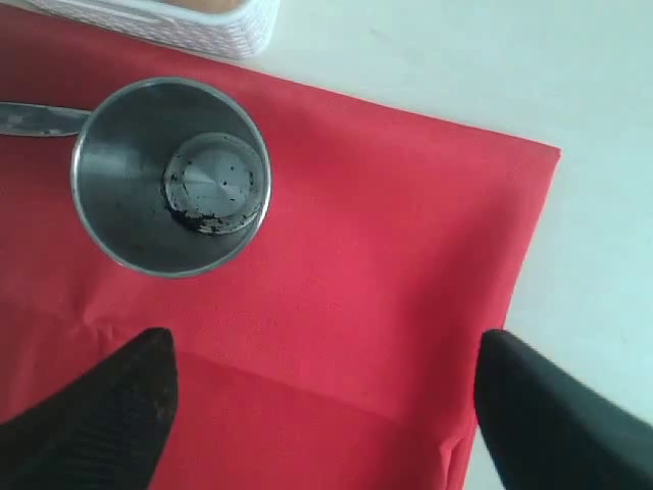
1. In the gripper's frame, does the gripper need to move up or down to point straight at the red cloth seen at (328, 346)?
down
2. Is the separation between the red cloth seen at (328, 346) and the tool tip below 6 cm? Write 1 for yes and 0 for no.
0
